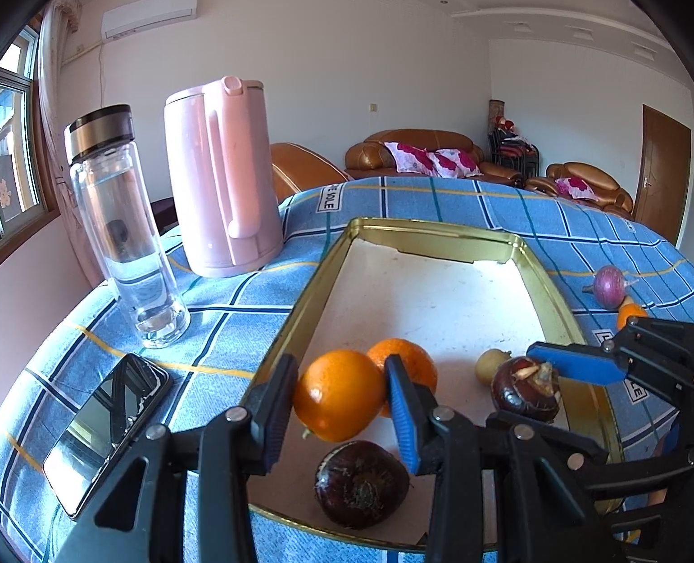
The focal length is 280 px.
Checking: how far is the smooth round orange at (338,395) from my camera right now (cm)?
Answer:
9.1
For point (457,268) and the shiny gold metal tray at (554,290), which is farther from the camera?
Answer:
point (457,268)
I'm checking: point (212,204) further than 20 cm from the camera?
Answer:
yes
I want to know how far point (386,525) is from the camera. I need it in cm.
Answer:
9.1
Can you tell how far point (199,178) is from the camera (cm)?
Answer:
24.2
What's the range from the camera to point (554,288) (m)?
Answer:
0.177
